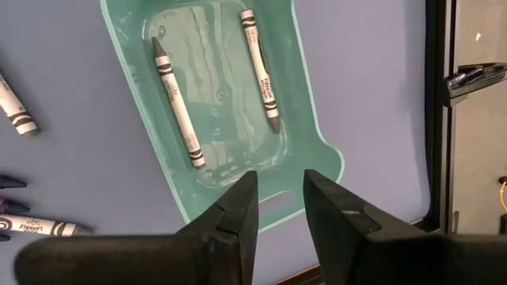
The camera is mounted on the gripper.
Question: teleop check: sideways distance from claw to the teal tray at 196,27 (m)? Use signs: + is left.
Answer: 0.049

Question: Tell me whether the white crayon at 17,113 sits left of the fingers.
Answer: Yes

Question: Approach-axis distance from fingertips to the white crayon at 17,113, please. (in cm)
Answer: 4.7

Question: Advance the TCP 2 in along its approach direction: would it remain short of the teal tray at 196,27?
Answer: Yes

